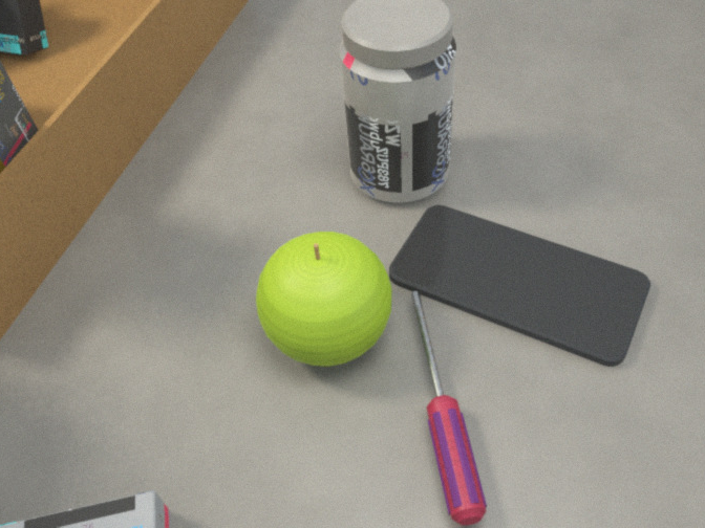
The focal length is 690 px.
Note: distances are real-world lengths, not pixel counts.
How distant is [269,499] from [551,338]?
17.4 centimetres

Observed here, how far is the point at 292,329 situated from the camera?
346 millimetres

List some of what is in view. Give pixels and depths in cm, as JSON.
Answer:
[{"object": "screwdriver", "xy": [451, 442], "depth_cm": 33.6}, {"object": "phone", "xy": [524, 283], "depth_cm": 40.6}, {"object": "jar", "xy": [398, 95], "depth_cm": 39.2}]

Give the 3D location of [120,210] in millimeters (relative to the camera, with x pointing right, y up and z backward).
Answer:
(-160, 37, -479)

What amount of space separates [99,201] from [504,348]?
29.3cm

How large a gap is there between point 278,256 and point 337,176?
141 mm

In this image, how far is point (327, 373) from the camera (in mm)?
385

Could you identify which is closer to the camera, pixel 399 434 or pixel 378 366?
pixel 399 434

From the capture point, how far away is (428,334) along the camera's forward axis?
385 mm

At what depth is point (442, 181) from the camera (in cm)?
46.3

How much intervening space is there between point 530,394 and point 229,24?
43.1 cm

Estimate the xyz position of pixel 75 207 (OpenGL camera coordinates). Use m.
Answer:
(-0.183, 0.037, -0.459)

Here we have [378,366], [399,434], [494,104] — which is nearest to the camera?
[399,434]

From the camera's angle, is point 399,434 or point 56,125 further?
point 56,125

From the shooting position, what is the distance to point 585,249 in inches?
16.91

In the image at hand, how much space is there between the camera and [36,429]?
14.79 inches

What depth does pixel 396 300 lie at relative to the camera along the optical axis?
1.360 ft

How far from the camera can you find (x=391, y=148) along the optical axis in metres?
0.42
